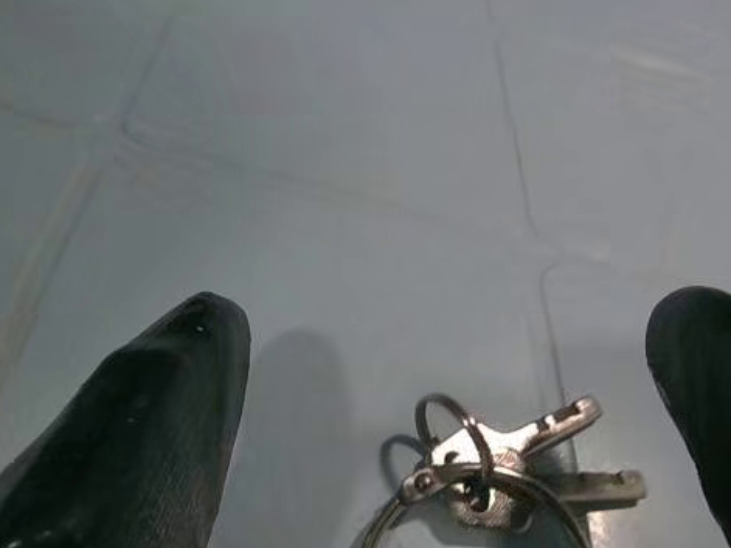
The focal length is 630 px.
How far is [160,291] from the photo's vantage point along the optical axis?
124 millimetres

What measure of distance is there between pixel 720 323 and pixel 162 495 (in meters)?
0.074

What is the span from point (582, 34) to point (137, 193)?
0.161 meters

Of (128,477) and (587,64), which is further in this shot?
(587,64)

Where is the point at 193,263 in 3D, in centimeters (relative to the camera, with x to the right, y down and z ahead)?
(-3.4, -0.2, 12.9)

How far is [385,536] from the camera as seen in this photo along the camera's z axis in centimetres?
10.6

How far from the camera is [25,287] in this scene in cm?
12.0

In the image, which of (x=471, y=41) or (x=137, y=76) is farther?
(x=471, y=41)

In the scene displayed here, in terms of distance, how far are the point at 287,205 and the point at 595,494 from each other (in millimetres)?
87

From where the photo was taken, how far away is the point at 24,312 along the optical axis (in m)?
0.117

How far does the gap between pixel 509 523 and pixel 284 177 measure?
3.49 inches

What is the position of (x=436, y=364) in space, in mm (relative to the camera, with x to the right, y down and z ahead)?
(14, 18, 123)

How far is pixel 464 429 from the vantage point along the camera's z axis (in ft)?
0.373

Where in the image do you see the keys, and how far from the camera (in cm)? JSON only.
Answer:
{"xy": [512, 469], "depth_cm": 10.9}

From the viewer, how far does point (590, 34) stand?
8.54 inches

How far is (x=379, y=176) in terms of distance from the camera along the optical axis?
153 mm

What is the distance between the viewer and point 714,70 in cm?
21.8

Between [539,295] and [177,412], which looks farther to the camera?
[539,295]
